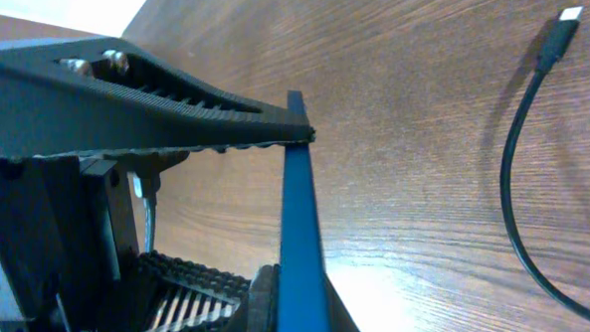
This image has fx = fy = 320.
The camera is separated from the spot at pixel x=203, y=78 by 45.1 cm.
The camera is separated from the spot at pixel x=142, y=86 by 10.8 cm.
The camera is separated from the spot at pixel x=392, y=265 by 23.4 cm.
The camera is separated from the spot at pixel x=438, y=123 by 20.5 cm.
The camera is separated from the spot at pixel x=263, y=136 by 9.1 cm.
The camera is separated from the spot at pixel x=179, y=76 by 10.6 cm.
